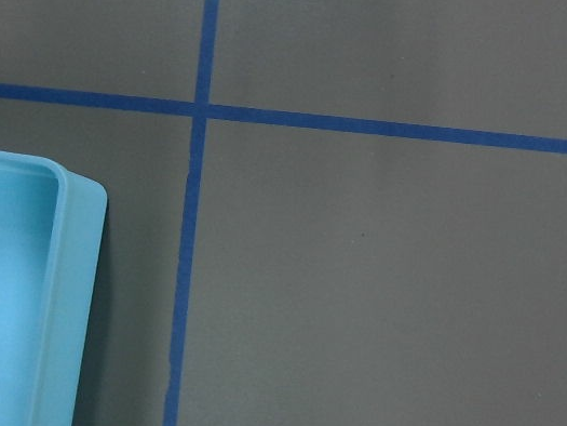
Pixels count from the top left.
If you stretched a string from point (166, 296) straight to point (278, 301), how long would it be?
around 0.083 meters
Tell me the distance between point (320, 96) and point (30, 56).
around 0.214 meters
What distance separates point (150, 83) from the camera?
around 0.366 meters
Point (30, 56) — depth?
around 0.364 meters
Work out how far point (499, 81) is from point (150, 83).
around 0.258 meters
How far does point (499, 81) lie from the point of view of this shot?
around 0.377 meters
